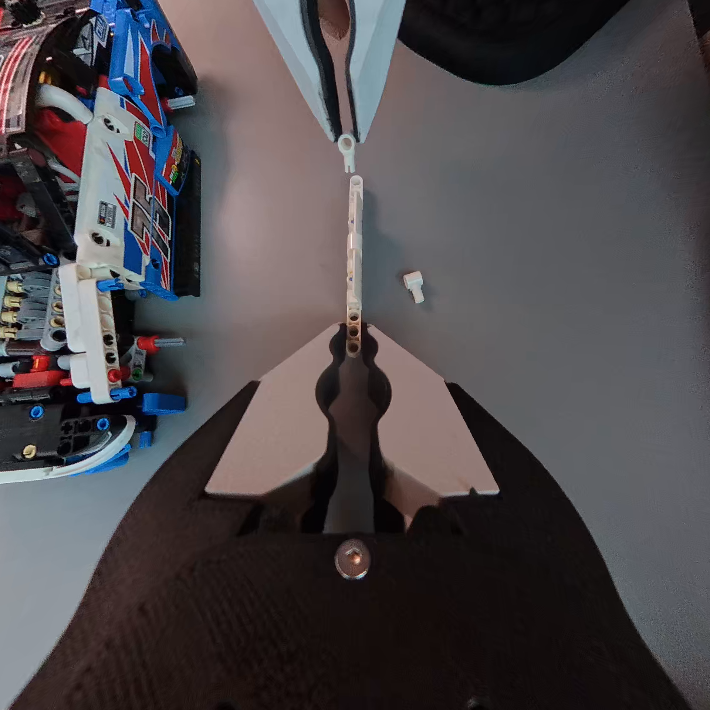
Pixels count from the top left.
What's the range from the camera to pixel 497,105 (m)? 0.177 m
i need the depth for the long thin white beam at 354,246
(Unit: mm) 151 mm
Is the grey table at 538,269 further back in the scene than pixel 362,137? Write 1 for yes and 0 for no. 1
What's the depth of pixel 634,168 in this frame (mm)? 159 mm
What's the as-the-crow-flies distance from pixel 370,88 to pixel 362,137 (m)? 0.018 m
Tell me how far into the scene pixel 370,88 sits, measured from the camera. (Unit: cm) 11.5 cm
